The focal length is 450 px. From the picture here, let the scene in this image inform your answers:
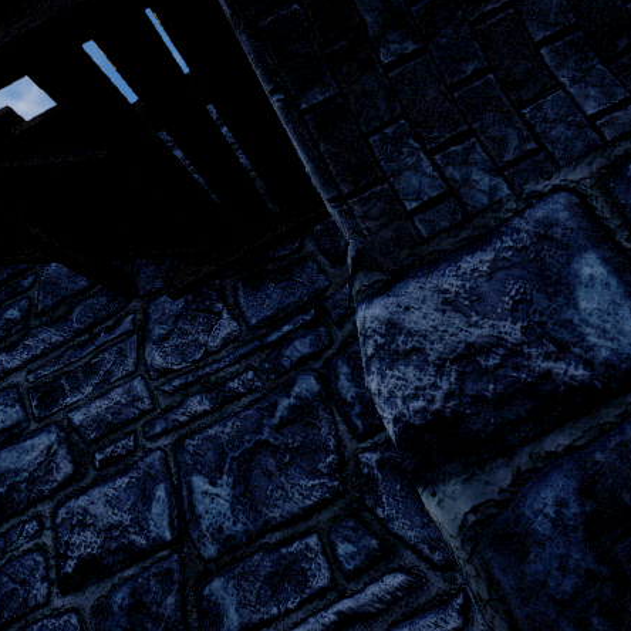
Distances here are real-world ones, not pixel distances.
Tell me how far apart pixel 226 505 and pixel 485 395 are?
7.42 feet

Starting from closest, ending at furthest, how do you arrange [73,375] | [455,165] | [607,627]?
[607,627] < [455,165] < [73,375]

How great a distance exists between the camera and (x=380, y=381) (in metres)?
1.44

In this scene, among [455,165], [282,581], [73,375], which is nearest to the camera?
[455,165]

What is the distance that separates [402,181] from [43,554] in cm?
342

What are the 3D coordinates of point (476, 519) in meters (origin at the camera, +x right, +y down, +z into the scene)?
(0.43, 0.53, 1.20)

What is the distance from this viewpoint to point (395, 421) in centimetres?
140

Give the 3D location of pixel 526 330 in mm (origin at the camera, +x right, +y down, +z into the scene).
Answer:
(618, 42, 1291)

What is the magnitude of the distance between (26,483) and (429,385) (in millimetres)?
3377

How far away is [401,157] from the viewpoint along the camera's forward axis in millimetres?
1555

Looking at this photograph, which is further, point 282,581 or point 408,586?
point 282,581

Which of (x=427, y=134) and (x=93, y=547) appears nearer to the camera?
(x=427, y=134)

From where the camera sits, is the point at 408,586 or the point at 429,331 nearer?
the point at 429,331

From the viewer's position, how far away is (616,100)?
143 cm

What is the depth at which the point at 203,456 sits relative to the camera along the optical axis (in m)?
3.17

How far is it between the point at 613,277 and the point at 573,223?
0.67 ft

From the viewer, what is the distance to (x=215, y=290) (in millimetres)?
3586

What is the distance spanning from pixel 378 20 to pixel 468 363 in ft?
3.99

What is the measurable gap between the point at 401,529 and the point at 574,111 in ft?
7.62

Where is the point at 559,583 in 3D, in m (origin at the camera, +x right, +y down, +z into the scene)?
(0.59, 0.64, 1.09)

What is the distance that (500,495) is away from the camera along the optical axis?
1186 millimetres

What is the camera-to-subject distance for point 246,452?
10.2ft

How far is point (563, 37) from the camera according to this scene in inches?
58.7
